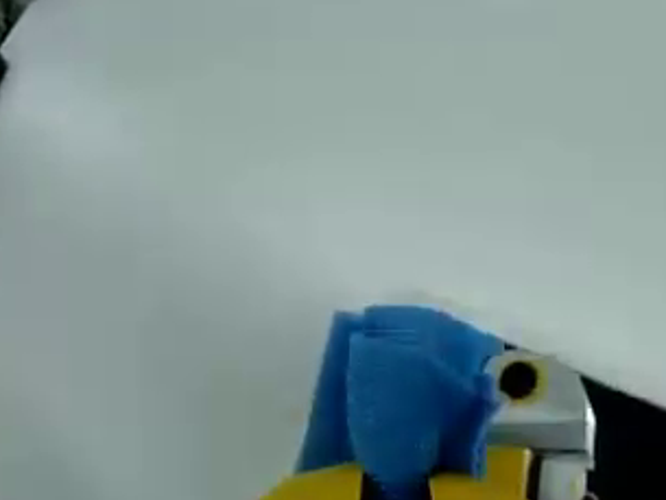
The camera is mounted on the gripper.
(1) From the camera's point of view, is the spot at x=125, y=197 or the spot at x=610, y=25 farther away?
Solution: spot at x=125, y=197
(2) What's the camera's distance to the spot at x=610, y=186 in centimeters? Just the number.
Solution: 13.1
(3) closer to camera: the spot at x=182, y=156 or the spot at x=210, y=339?
Solution: spot at x=210, y=339
(4) Tell me how far into the scene the spot at x=132, y=182 sits, measured from the camera. Use centimeters. Just the number.
Solution: 21.6
(5) distance camera the spot at x=25, y=287
Use centimeters. Just the number.
Solution: 23.6
(6) Estimate the real-world distance between the spot at x=182, y=156 and the spot at x=25, y=287. Use centimeters. Just the number.
Solution: 13.8
